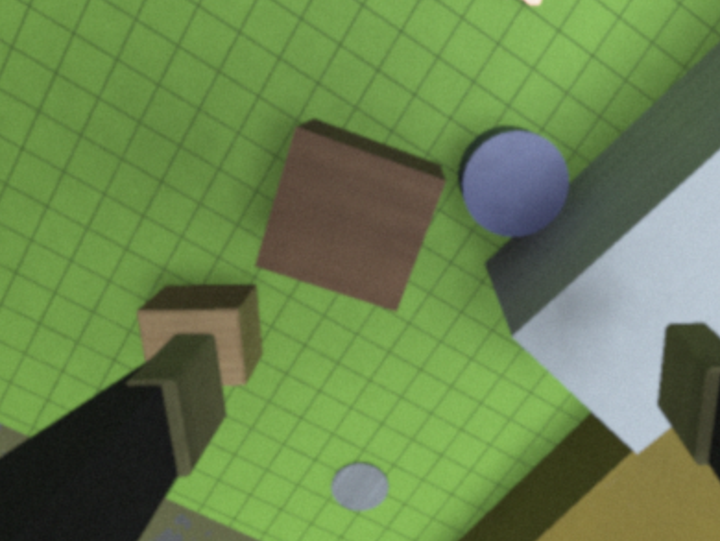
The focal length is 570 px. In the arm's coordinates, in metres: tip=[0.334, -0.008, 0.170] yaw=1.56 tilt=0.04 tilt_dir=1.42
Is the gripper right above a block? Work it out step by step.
Block: at (349, 215)
Going straight down, the gripper lands at: (428, 243)
Error right in the picture ≈ -0.025 m
Error up in the picture ≈ 0.021 m
Picture right, in the arm's axes = (cos(yaw), sin(yaw)) = (cos(1.56), sin(1.56)) = (0.011, 1.000)
Picture up, in the arm's axes = (-sin(yaw), cos(yaw)) = (-1.000, 0.011)
Move = error right × picture right + error up × picture up = -0.025 × (0.011, 1.000) + 0.021 × (-1.000, 0.011) = (-0.021, -0.025) m
Goal = tip + move = (0.334, -0.008) + (-0.021, -0.025) = (0.313, -0.033) m
Length of the move = √((-0.021)² + (-0.025)²) = 0.033 m
Lined up (within 0.02 m)? 0.033 ≥ 0.02, so no
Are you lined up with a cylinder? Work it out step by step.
Cylinder: at (512, 181)
Going straight down, the gripper lands at: (428, 243)
Error right in the picture ≈ 0.028 m
Error up in the picture ≈ 0.027 m
Picture right, in the arm's axes = (cos(yaw), sin(yaw)) = (cos(1.56), sin(1.56)) = (0.011, 1.000)
Picture up, in the arm's axes = (-sin(yaw), cos(yaw)) = (-1.000, 0.011)
Move = error right × picture right + error up × picture up = 0.028 × (0.011, 1.000) + 0.027 × (-1.000, 0.011) = (-0.027, 0.028) m
Goal = tip + move = (0.334, -0.008) + (-0.027, 0.028) = (0.307, 0.020) m
Length of the move = √((-0.027)² + 0.028²) = 0.039 m
Lined up (within 0.02 m)? 0.039 ≥ 0.02, so no
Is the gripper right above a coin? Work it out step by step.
Coin: at (360, 486)
Going straight down, the gripper lands at: (428, 243)
Error right in the picture ≈ -0.032 m
Error up in the picture ≈ -0.107 m
Picture right, in the arm's axes = (cos(yaw), sin(yaw)) = (cos(1.56), sin(1.56)) = (0.011, 1.000)
Picture up, in the arm's axes = (-sin(yaw), cos(yaw)) = (-1.000, 0.011)
Move = error right × picture right + error up × picture up = -0.032 × (0.011, 1.000) + (-0.107) × (-1.000, 0.011) = (0.107, -0.033) m
Goal = tip + move = (0.334, -0.008) + (0.107, -0.033) = (0.441, -0.041) m
Length of the move = √(0.107² + (-0.033)²) = 0.112 m
Lined up (within 0.02 m)? 0.112 ≥ 0.02, so no
